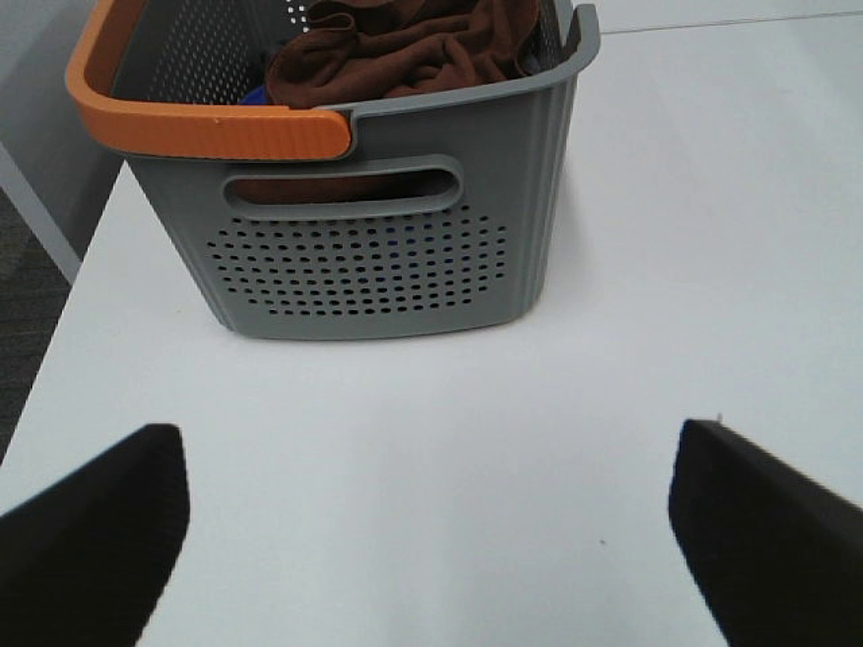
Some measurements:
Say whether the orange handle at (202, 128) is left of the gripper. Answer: Yes
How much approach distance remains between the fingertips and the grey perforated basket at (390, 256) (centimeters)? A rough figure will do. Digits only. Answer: 26
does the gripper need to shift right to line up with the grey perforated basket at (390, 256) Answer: No
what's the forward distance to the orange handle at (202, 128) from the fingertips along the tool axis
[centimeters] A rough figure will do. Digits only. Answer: 21
